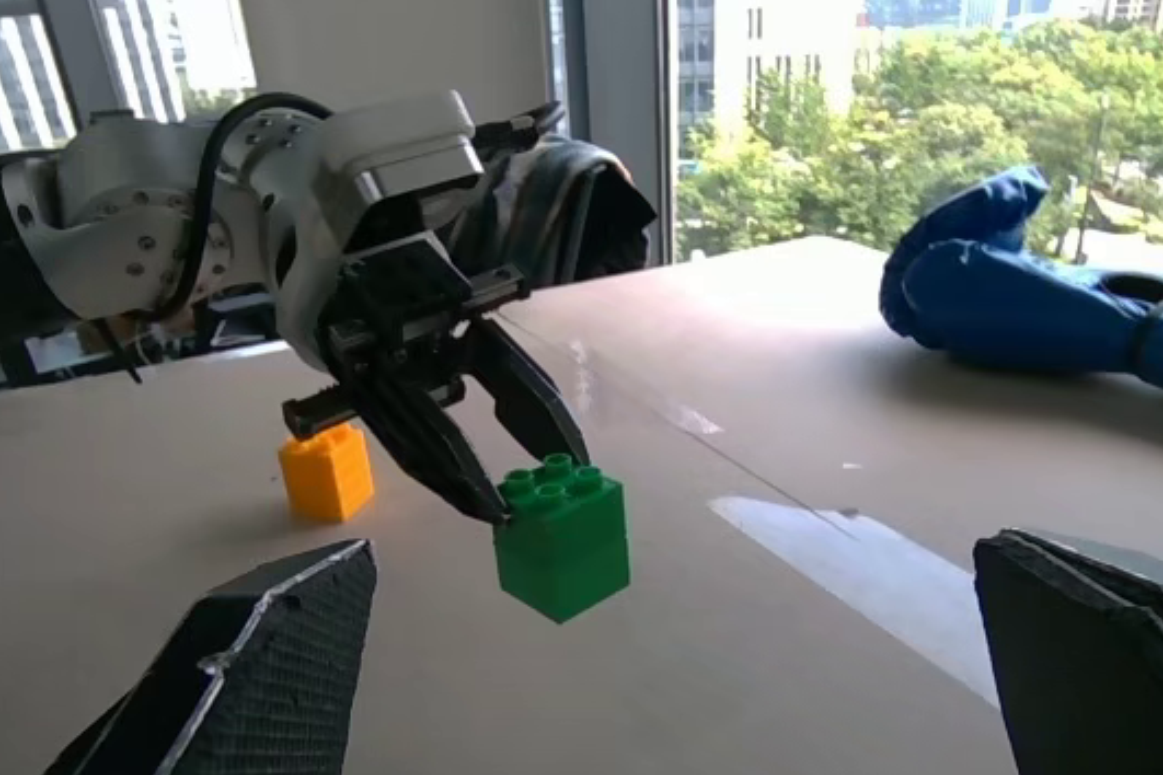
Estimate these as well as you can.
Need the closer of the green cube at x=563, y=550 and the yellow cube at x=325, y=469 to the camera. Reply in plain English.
That would be the green cube.

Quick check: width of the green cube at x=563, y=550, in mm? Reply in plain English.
Just about 40 millimeters.

